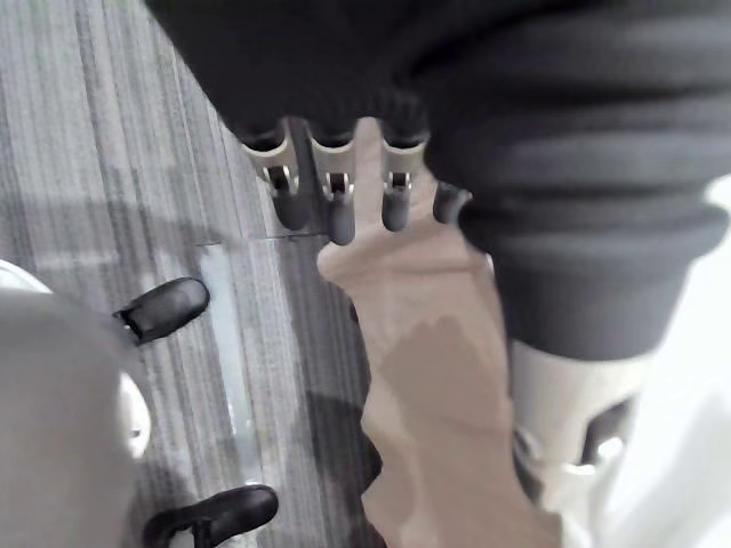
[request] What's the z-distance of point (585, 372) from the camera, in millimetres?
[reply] ~59 mm
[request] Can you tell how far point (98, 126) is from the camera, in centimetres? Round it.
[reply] ~53 cm
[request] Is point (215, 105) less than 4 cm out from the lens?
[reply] No
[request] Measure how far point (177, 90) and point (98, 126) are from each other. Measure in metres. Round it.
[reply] ~0.13 m
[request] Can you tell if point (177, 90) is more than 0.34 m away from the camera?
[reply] Yes
